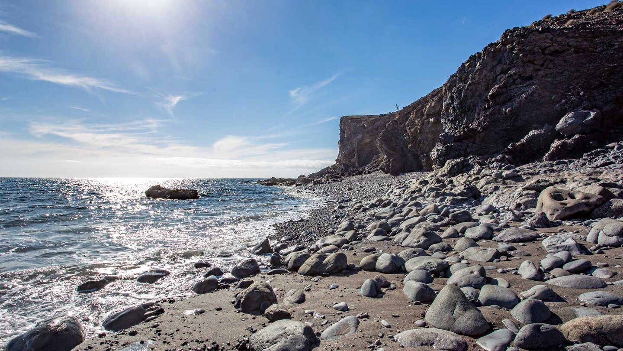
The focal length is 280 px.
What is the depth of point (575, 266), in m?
3.65
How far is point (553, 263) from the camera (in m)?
3.89
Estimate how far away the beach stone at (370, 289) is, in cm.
396.1
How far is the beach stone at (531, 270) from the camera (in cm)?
375.0
